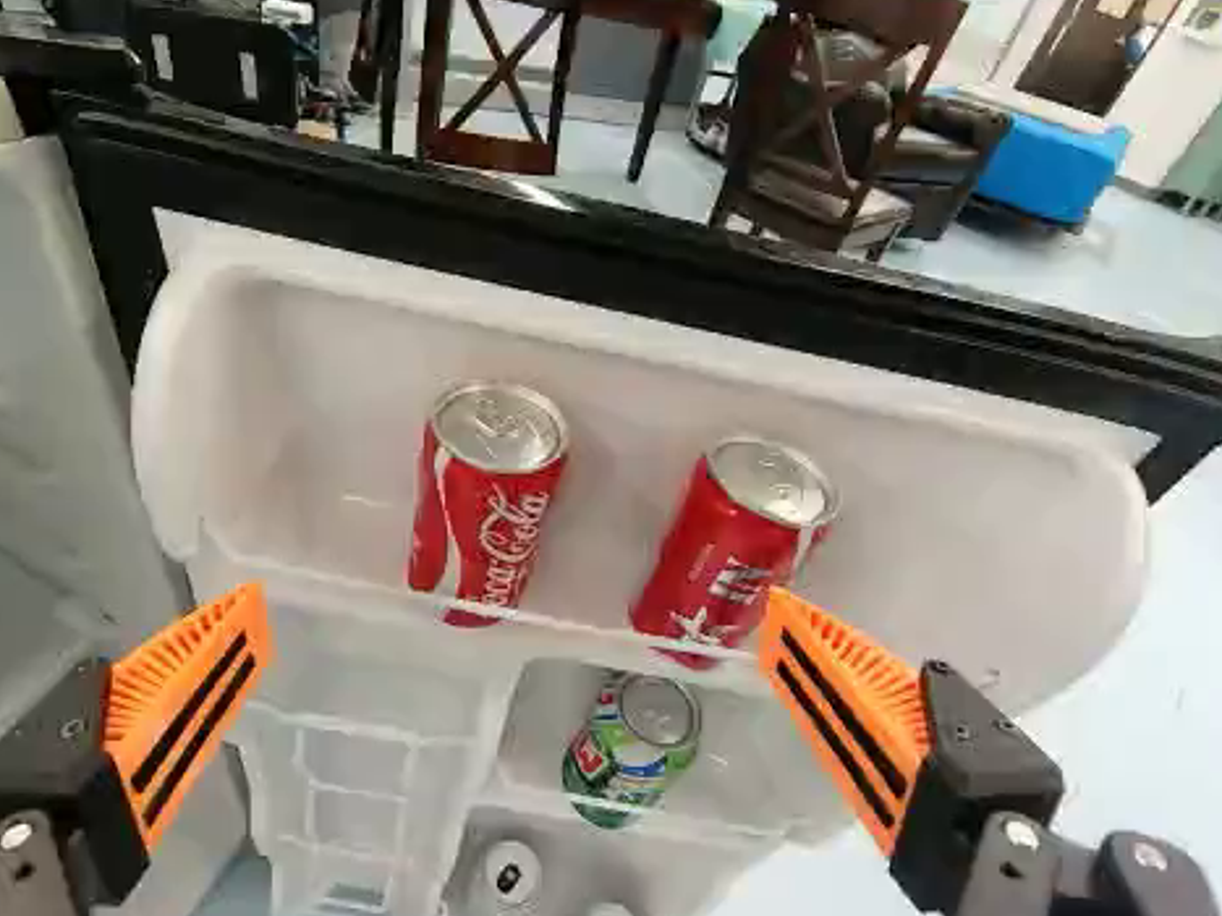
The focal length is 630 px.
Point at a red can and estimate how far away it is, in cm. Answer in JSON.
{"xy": [493, 443], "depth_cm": 23.7}
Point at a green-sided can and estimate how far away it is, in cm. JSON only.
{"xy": [639, 739], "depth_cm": 36.0}
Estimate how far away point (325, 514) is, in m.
0.319
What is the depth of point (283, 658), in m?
0.353
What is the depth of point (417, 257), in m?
0.235
